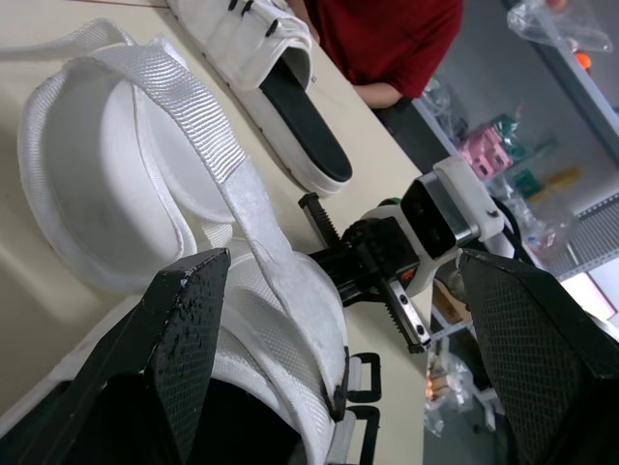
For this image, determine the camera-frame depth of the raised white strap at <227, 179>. roughly 10.0 cm
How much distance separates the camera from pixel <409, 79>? roughly 114.9 cm
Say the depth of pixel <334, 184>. roughly 34.0 cm
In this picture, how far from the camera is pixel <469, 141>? roughly 147.6 cm
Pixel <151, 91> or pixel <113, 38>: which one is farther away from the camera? pixel <113, 38>
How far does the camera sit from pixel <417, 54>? roughly 110.7 cm
